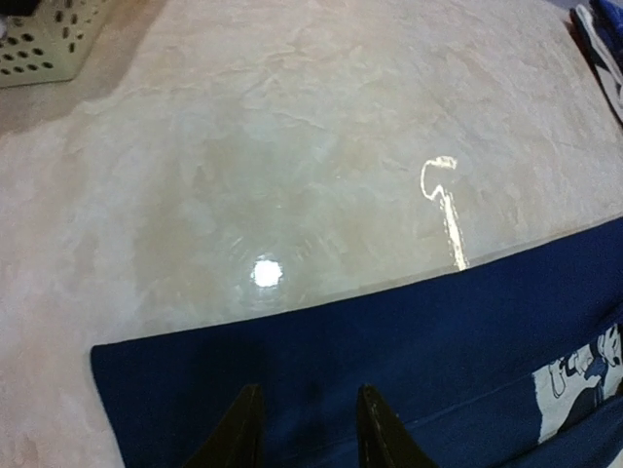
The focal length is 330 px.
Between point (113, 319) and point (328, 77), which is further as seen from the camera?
point (328, 77)

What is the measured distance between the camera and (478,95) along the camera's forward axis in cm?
24.7

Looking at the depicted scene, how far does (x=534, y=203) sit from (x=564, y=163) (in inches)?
3.05

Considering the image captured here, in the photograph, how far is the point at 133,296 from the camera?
0.161 meters

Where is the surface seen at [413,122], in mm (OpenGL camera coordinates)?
(75, 77, -223)

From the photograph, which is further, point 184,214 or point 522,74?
point 522,74

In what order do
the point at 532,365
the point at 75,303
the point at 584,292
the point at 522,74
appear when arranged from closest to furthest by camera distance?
the point at 75,303, the point at 532,365, the point at 584,292, the point at 522,74

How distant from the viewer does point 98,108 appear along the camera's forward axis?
7.33 inches

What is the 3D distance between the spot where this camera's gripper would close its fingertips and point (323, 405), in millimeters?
79

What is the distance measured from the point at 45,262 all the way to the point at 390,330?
0.684 ft

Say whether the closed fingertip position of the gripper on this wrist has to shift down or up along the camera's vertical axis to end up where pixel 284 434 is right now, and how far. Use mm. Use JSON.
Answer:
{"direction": "down", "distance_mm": 56}

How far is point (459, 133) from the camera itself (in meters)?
0.230

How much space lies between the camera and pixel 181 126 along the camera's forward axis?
0.192m

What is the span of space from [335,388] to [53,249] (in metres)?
0.183

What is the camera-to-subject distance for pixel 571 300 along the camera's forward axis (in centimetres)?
20.4

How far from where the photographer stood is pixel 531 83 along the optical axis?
273 mm

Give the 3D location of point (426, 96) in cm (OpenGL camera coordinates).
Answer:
(9.2, 10.4, -23.4)

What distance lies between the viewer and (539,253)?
21.1 centimetres

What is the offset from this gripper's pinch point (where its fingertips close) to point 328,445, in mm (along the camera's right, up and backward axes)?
(10, -64, -61)

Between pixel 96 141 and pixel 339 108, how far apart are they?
16.4 cm

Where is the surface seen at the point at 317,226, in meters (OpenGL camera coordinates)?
(0.005, 0.001, -0.189)

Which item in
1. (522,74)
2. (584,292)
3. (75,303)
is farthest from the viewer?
(522,74)

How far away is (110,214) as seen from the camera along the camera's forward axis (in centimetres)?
17.0

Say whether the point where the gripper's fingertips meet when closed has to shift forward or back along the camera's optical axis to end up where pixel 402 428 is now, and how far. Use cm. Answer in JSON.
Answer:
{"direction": "back", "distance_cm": 2.6}

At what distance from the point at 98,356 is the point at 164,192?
0.100 metres

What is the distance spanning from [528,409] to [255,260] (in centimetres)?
21.6

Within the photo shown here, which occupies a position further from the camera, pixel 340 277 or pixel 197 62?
pixel 197 62
